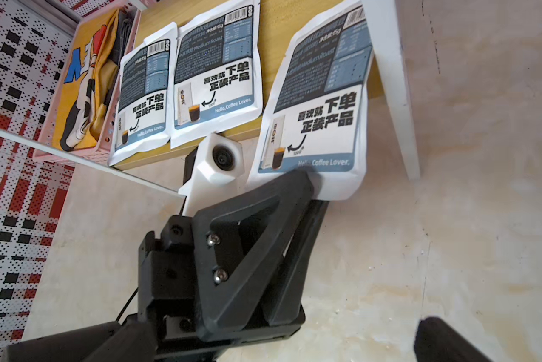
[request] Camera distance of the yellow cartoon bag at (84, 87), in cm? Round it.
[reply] ~59 cm
